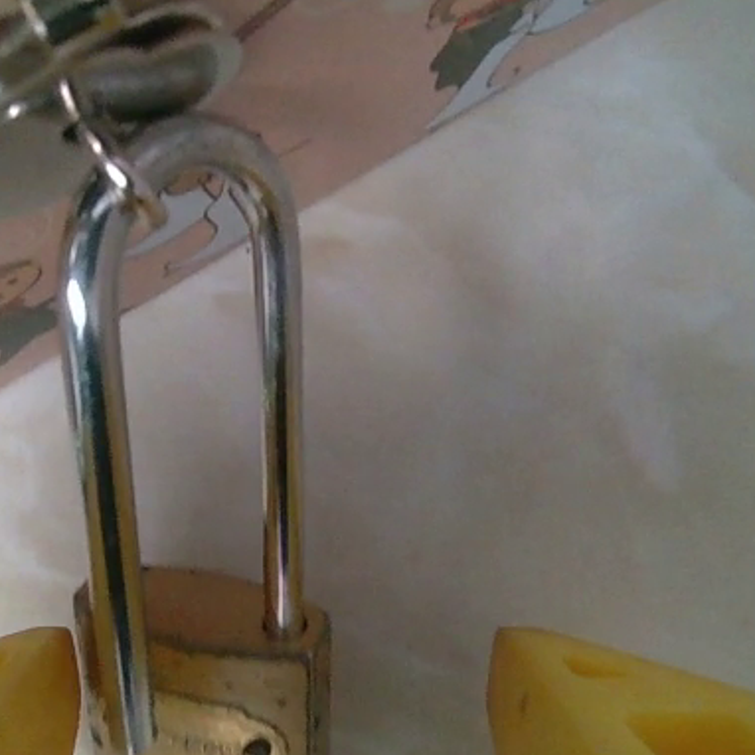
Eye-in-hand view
Operator: If the image is covered over from the top downward, is the shackle hidden before the padlock?
[A] no
[B] yes
Robot: [B] yes
Operator: Imagine wiping the image blank with a sideways stroke beginning at the left border. Does the padlock vanish ahead of the centre point?
[A] yes
[B] no
Robot: [A] yes
Operator: If the camera swivels sideways, in which direction, left or right, does the shackle get centred before it is lost?
[A] right
[B] left
Robot: [B] left
